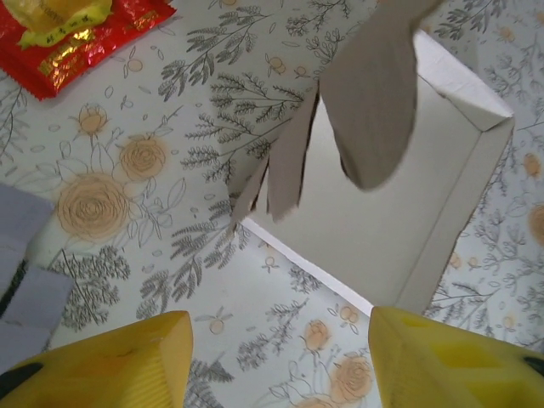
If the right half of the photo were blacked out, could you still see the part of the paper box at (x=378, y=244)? no
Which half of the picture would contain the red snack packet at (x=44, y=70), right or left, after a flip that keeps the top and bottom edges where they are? right
